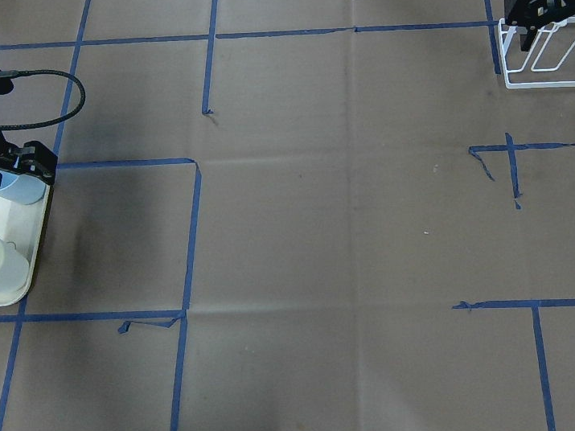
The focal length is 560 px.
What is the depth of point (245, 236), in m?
0.840
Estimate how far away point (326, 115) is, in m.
0.914
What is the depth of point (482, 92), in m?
0.916
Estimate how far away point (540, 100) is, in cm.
90.5
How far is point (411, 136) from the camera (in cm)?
89.3
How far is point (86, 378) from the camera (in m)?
0.769
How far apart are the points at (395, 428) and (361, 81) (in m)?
0.527
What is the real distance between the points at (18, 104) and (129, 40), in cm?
21.5
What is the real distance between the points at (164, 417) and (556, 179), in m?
0.649
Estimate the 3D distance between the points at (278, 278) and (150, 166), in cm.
28.4
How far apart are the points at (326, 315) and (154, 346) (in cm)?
24.3
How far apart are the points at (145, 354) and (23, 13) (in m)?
0.685
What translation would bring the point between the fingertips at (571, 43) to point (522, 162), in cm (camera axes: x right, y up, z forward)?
5.0, -11.8, 30.4
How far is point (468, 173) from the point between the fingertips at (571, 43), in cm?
33.3
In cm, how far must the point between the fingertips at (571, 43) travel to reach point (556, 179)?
34.0
